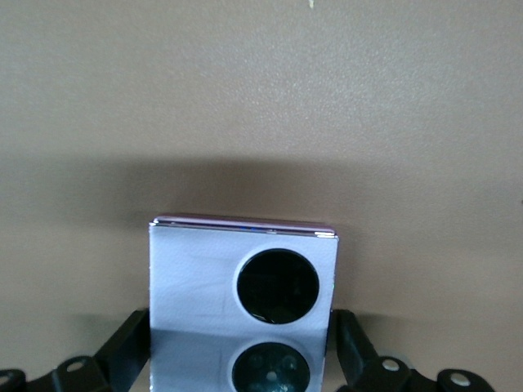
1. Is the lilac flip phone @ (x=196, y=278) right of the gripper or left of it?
Left
